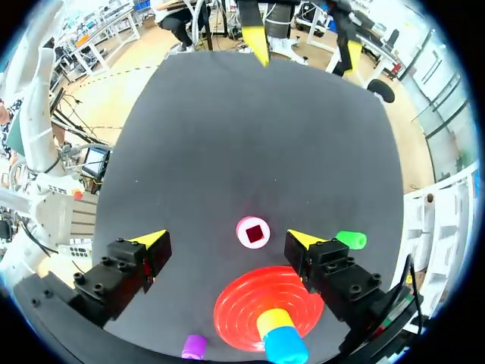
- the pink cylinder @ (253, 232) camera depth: 17.0 cm.
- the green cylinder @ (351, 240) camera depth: 17.2 cm.
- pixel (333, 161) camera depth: 24.2 cm.
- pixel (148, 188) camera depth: 23.9 cm.
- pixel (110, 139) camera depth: 109.7 cm.
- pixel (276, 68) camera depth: 30.7 cm.
